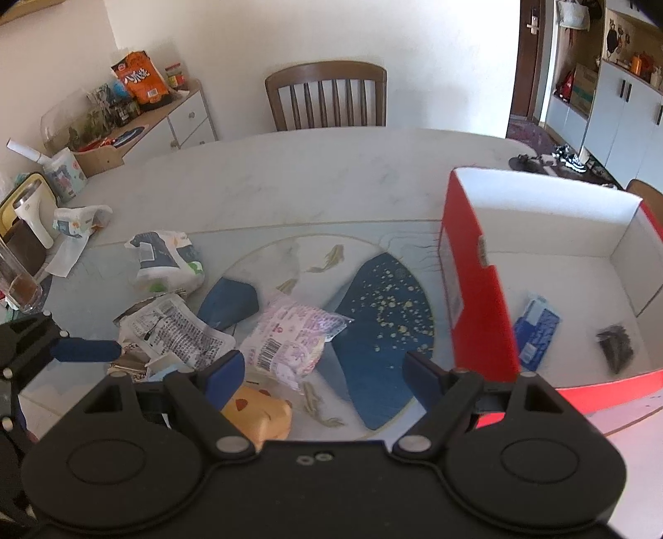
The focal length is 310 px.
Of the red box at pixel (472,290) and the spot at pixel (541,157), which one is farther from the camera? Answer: The spot at pixel (541,157)
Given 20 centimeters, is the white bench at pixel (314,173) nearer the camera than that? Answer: No
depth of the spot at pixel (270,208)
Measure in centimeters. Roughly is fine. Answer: 42 centimeters
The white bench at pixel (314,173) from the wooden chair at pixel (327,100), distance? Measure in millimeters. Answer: 816 millimeters
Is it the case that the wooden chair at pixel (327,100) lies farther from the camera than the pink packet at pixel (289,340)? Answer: Yes
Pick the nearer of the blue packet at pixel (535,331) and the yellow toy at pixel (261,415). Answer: The yellow toy
